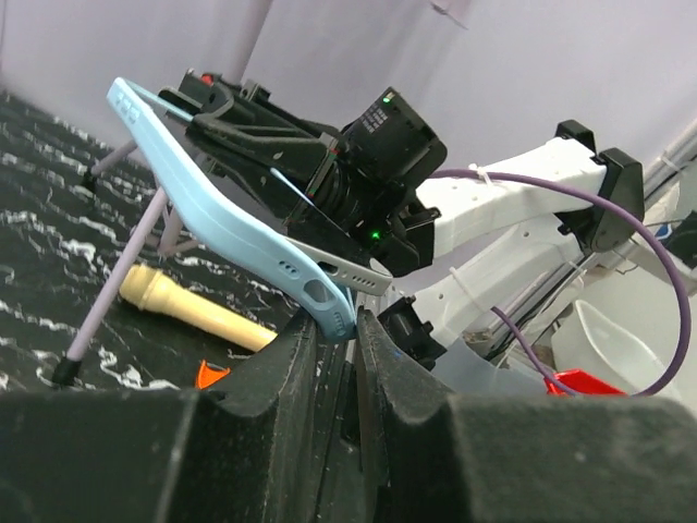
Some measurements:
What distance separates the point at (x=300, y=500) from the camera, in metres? 0.08 metres
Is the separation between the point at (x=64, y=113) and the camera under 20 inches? No
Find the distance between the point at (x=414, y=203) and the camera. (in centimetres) 35 centimetres
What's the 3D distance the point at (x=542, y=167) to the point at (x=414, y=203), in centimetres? 14 centimetres
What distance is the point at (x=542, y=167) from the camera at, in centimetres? 40 centimetres
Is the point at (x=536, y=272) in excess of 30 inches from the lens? No
